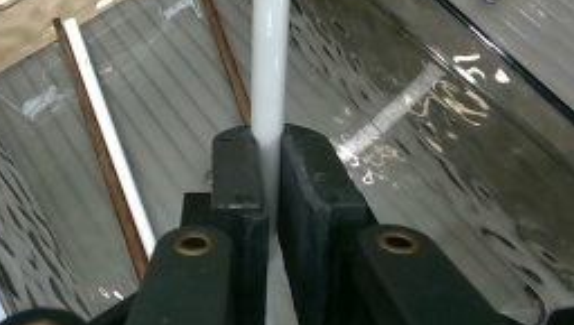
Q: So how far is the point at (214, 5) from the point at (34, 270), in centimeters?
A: 16.1 centimeters
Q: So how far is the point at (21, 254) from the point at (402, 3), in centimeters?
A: 15.9 centimeters
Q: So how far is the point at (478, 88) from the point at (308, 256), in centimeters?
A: 10.7 centimeters
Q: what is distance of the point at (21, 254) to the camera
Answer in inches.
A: 6.4 inches
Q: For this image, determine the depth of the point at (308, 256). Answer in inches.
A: 3.2 inches
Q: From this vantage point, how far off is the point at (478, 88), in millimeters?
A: 162 millimeters
